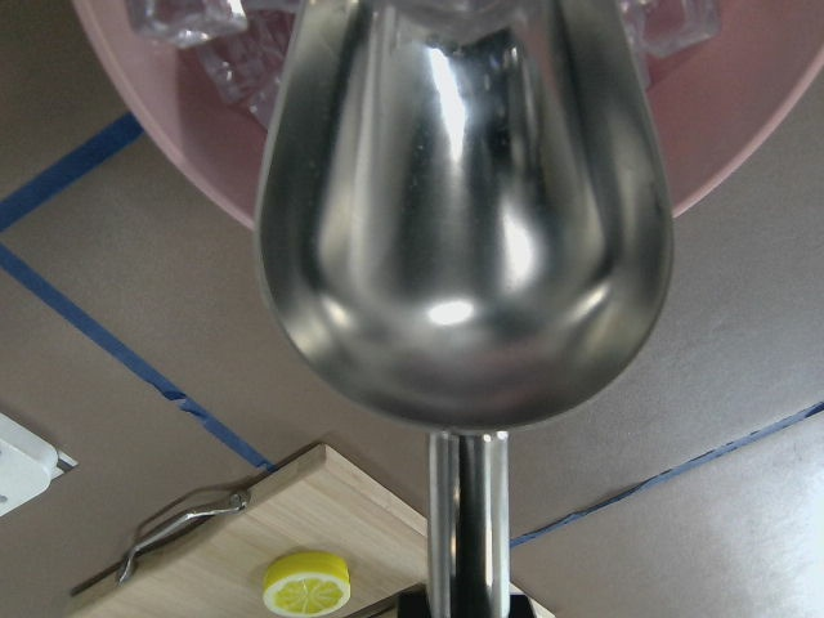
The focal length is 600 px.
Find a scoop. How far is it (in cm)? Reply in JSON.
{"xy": [465, 219], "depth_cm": 12.2}
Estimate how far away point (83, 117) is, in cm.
23.8
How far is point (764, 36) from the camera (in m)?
0.17
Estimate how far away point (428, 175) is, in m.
0.12
